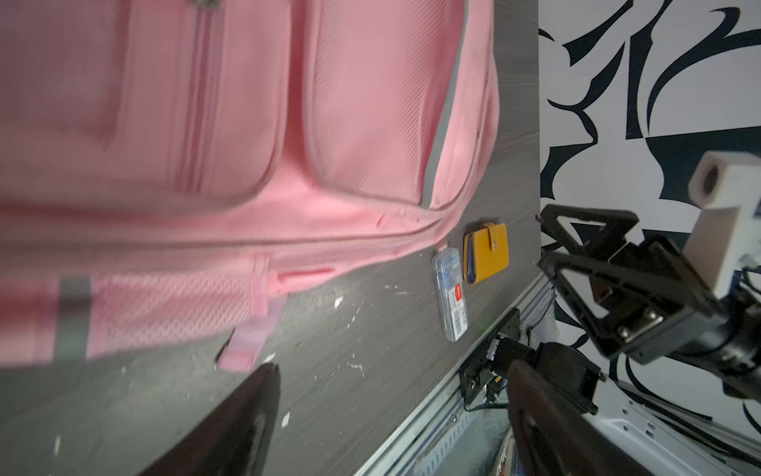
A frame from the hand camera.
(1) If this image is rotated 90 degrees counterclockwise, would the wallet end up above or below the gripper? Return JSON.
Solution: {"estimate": "above"}
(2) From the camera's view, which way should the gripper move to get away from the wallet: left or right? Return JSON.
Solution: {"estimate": "left"}
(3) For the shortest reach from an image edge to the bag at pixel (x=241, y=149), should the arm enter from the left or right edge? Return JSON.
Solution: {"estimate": "left"}
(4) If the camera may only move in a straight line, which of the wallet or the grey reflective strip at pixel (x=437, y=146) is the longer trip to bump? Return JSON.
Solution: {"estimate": "the wallet"}
